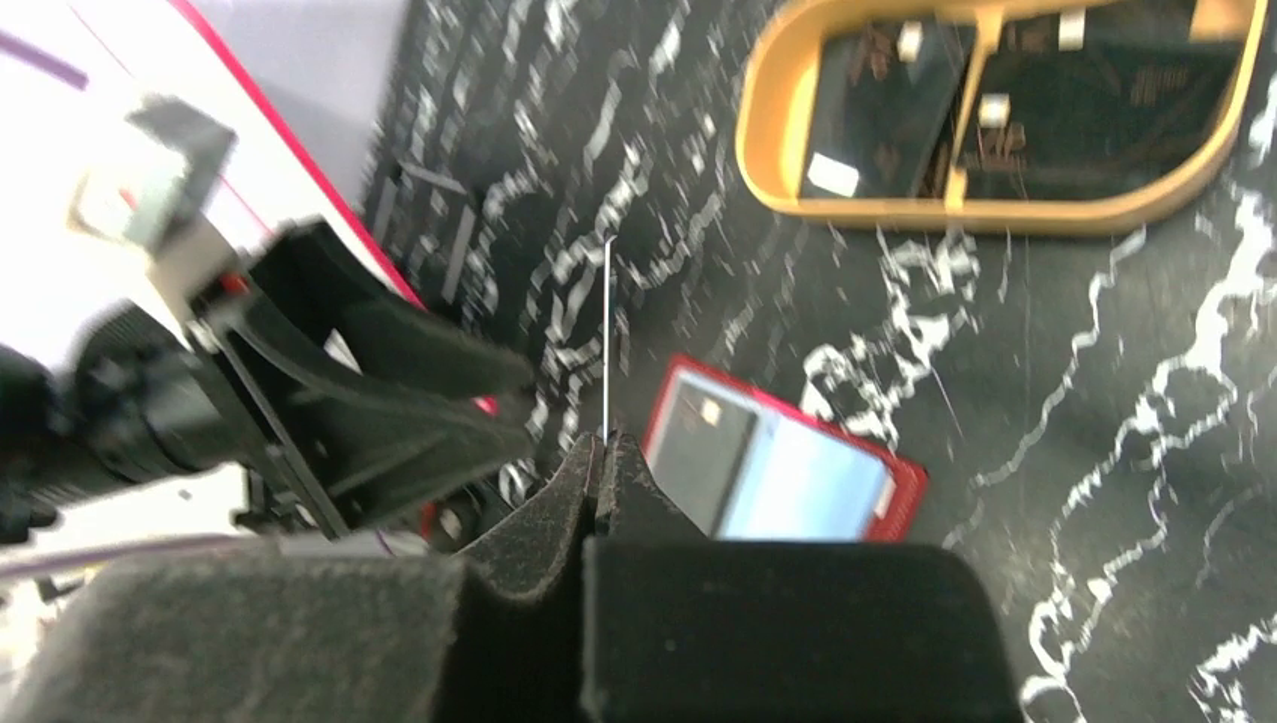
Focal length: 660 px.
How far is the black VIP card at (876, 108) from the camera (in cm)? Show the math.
Real span ≈ 6.3 cm
Endpoints: (816, 99), (944, 119)
Apparent span = sqrt((944 - 816)^2 + (119 - 99)^2) = 130 px
Distance = focal length * real span / apparent span = 660 * 6.3 / 130 = 32.0 cm
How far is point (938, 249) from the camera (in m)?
0.301
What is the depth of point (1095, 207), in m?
0.242
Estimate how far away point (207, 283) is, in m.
0.224
